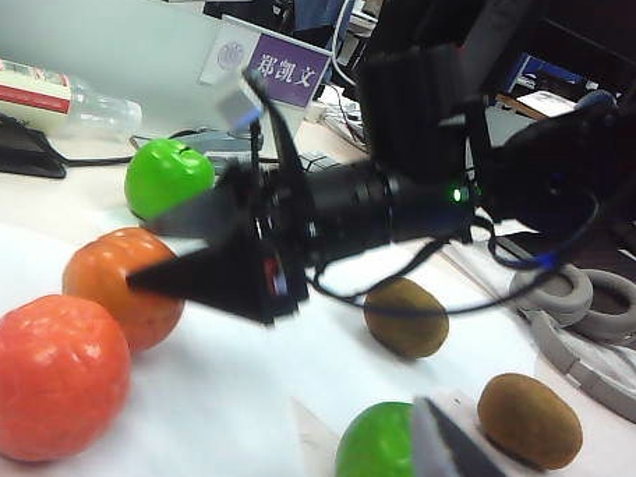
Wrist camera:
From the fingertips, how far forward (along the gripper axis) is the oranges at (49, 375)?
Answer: 0.136 m
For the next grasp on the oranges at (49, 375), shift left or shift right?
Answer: left
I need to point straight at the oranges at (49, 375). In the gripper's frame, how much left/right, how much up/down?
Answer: 0.072 m left, 0.147 m down
